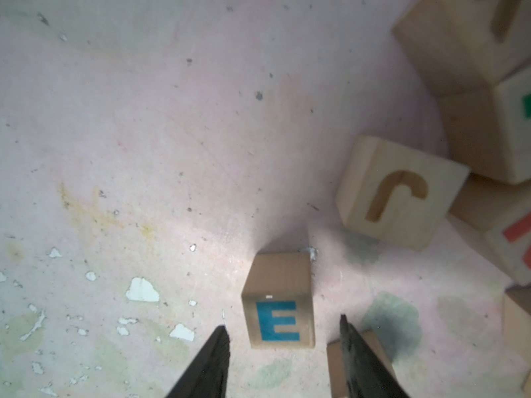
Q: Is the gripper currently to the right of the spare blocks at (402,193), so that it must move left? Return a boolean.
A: false
